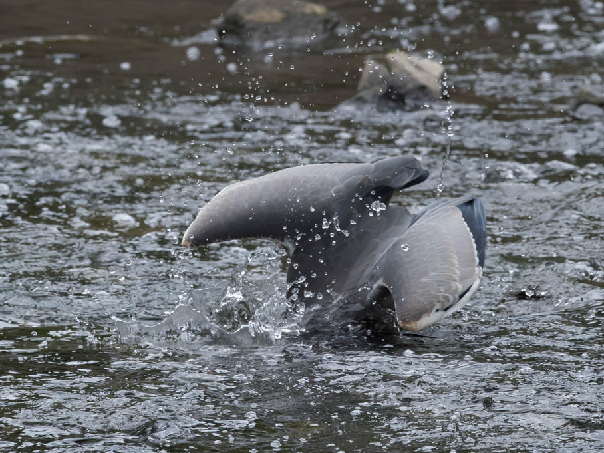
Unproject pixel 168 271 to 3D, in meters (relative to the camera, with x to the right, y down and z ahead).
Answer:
(-0.78, 0.27, 10.32)

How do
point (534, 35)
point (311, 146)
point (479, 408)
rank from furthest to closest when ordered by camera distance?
point (534, 35)
point (311, 146)
point (479, 408)

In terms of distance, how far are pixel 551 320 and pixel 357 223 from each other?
3.59ft

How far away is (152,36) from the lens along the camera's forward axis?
80.7 feet

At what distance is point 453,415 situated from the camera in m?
6.72

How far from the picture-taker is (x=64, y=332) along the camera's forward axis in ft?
28.5

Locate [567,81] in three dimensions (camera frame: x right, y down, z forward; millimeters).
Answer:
(2930, -1603, 19439)

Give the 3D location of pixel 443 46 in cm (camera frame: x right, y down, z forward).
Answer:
(183, -233, 2277)

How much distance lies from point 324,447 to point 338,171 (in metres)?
2.90

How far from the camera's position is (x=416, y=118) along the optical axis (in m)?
17.0

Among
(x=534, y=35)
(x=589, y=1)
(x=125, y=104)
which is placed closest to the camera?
(x=125, y=104)

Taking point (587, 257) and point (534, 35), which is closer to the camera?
point (587, 257)

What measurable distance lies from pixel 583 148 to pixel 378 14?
12053 mm

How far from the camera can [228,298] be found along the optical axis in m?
9.30

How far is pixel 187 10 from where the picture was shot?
28.0 m

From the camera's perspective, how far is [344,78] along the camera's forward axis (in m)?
20.3

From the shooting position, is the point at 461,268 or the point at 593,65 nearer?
the point at 461,268

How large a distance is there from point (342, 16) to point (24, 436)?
20861mm

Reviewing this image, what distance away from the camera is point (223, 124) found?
1688cm

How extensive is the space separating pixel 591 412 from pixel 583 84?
12872 millimetres

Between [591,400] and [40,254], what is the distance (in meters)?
4.81

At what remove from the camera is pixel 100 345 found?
835 centimetres

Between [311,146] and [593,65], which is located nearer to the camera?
[311,146]
